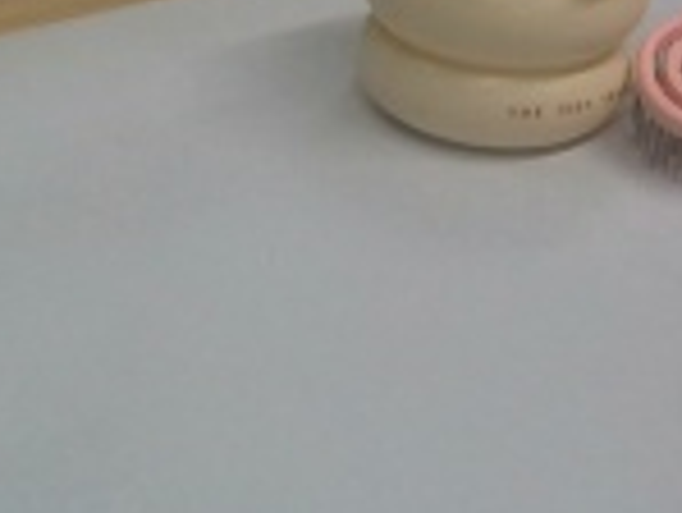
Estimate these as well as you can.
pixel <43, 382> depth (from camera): 10.3in
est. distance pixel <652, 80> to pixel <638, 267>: 3.2in
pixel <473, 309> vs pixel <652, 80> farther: pixel <652, 80>
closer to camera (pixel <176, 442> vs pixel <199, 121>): pixel <176, 442>
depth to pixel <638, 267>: 12.5in
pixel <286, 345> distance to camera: 11.0in
